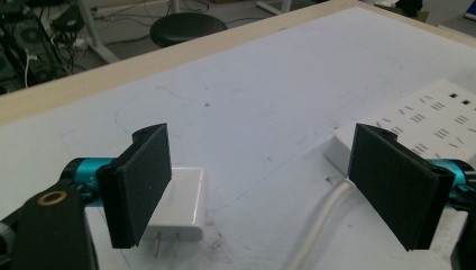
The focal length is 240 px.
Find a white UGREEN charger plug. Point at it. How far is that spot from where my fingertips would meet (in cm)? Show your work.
Where the fingertips would meet: at (258, 151), depth: about 11.4 cm
White UGREEN charger plug: at (177, 219), depth: about 16.2 cm
Ahead = object depth - fingertip depth = 16.2 - 11.4 = 4.8 cm
Right of the fingertips: about -5.0 cm
Down from the fingertips: about 4.9 cm
Distance = sqrt(ahead^2 + right^2 + down^2) = sqrt(4.8^2 + (-5.0)^2 + 4.9^2) = 8.5 cm
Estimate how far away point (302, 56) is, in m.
0.387
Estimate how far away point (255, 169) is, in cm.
22.9
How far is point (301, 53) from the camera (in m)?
0.395
